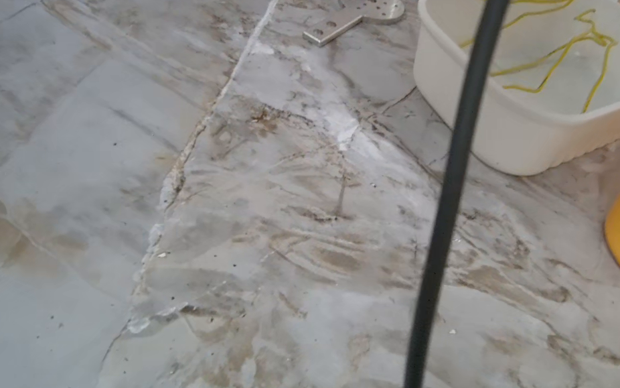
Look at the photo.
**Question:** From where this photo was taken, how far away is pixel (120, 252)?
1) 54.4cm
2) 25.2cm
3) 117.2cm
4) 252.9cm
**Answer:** 2

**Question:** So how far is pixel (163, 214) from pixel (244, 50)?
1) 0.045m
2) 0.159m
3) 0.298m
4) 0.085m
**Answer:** 2

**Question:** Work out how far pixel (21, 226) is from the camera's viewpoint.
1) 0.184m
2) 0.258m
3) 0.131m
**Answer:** 2

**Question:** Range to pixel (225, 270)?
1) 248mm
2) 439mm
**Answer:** 1

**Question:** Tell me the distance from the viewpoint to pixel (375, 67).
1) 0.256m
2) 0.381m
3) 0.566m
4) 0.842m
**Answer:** 2

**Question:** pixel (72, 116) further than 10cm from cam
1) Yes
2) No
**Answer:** 1

